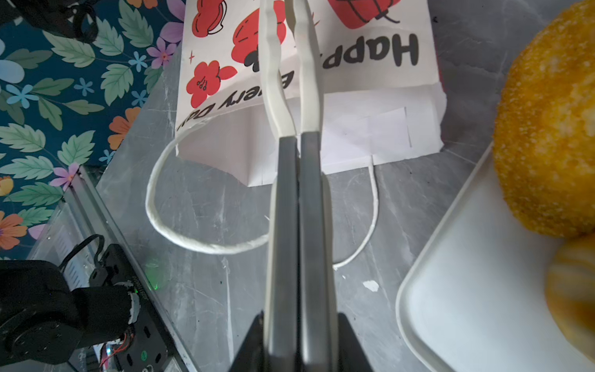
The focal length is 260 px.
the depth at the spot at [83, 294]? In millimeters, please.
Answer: 319 mm
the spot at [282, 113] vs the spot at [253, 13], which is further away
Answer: The spot at [253, 13]
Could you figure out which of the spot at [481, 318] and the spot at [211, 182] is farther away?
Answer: The spot at [211, 182]
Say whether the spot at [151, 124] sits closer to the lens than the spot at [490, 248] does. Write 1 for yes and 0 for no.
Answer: 0
